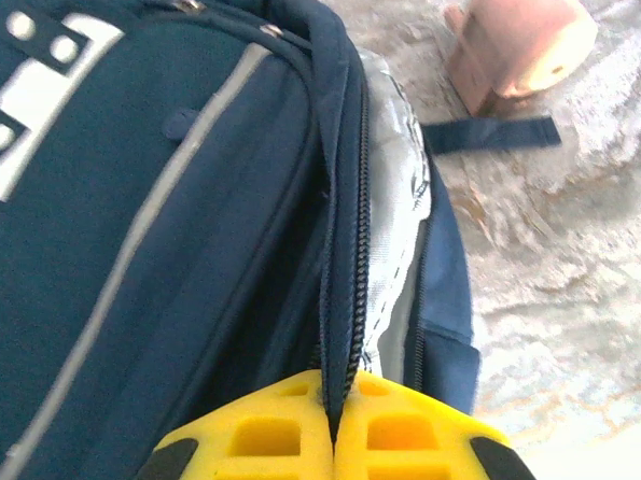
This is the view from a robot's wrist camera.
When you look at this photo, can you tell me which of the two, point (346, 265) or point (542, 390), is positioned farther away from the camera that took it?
The farther one is point (542, 390).
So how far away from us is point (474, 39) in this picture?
Its depth is about 27.3 cm.
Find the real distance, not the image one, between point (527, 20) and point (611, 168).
roughly 13.6 cm
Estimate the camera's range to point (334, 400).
It's roughly 7.3 cm from the lens.
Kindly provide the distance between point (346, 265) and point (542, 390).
23.3 cm or so.
